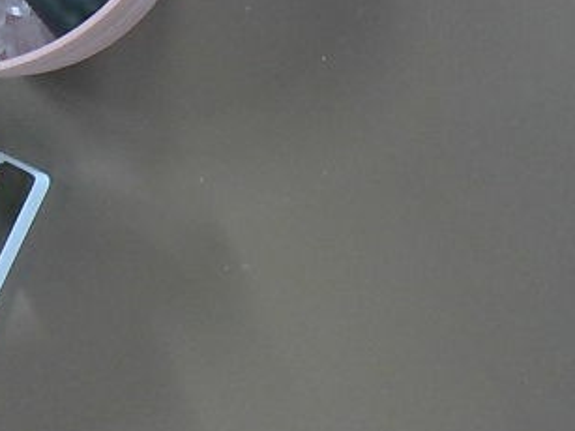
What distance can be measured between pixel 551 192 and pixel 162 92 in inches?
8.23

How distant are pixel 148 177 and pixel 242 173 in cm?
5.0

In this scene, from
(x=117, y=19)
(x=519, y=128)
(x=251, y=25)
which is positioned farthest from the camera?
(x=251, y=25)

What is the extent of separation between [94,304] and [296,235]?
11.4 cm

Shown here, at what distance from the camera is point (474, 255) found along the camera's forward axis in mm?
434

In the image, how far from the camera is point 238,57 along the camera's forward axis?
46.4cm

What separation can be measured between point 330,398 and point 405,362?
4.3 centimetres

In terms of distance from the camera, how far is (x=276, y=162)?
0.46 m

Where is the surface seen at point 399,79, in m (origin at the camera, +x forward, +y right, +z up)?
(0.448, 0.058, 0.070)

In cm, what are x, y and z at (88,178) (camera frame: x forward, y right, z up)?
(47.5, -10.5, 1.9)

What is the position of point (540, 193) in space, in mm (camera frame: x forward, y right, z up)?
(430, 127, 11)

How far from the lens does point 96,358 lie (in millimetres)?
467

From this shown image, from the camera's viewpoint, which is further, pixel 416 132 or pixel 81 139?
pixel 81 139

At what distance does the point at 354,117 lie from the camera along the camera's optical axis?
1.478 feet

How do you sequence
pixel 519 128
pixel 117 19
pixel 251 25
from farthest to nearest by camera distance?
1. pixel 251 25
2. pixel 519 128
3. pixel 117 19

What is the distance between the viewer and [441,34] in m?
0.45

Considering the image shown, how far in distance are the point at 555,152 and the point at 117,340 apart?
0.25 meters

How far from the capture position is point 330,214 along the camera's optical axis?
0.45 meters

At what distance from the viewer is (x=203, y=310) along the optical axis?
1.504 ft

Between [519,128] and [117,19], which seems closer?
[117,19]

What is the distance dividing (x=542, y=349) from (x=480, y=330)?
0.105ft

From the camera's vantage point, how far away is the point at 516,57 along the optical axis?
1.435 ft
